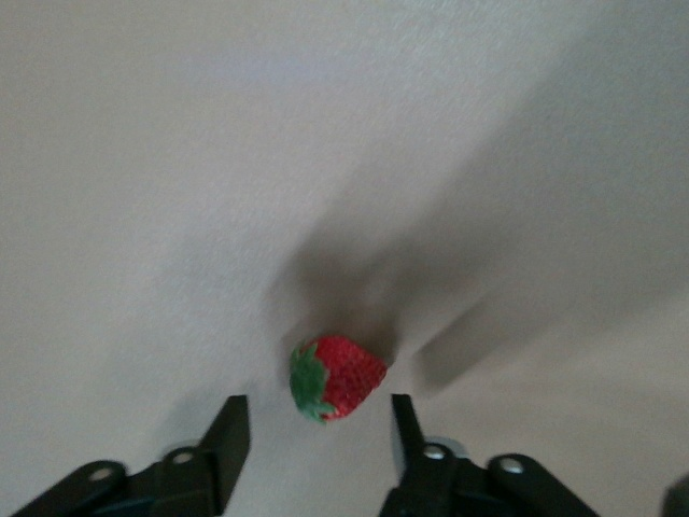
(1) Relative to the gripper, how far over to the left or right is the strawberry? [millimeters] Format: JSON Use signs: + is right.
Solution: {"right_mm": 7}
